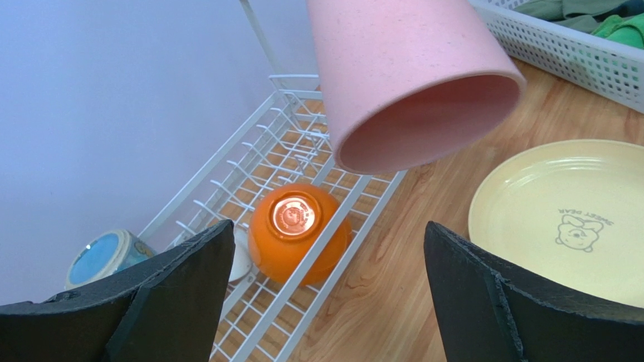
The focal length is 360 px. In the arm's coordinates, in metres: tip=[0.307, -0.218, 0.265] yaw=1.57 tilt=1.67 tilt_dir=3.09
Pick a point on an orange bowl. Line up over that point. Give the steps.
Orange bowl: pixel (299, 231)
Spot straight below the gripper: below the image
Gap right in the image ~ -0.099 m
Gap up in the image ~ 0.134 m
Image right, in the arm's axes = (cos(yaw), sin(yaw)) = (cos(1.57), sin(1.57)) = (0.001, 1.000)
Image up, in the arm's axes = (-sin(yaw), cos(yaw)) = (-1.000, 0.001)
Move = gap right * image right + gap up * image up = -0.099 * (0.001, 1.000) + 0.134 * (-1.000, 0.001) = (-0.134, -0.099) m
Goal = tip + move = (0.307, -0.218) + (-0.134, -0.099) = (0.173, -0.317) m
Length of the move = sqrt((-0.134)**2 + (-0.099)**2) = 0.167 m
Already lined up (within 0.02 m)? 0.167 >= 0.02, so no
